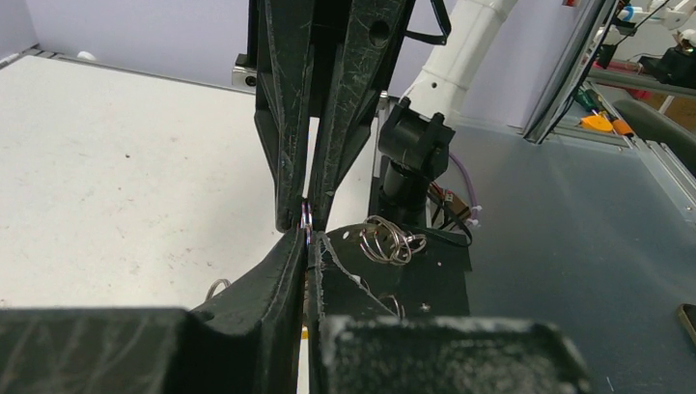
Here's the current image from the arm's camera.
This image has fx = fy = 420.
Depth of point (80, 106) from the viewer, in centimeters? about 67.7 centimeters
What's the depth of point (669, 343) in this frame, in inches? about 19.9 inches
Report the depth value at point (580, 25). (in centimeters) about 69.3 centimeters
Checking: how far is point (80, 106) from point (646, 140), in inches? about 44.6 inches
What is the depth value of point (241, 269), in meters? about 0.482 meters
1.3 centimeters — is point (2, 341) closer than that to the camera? no
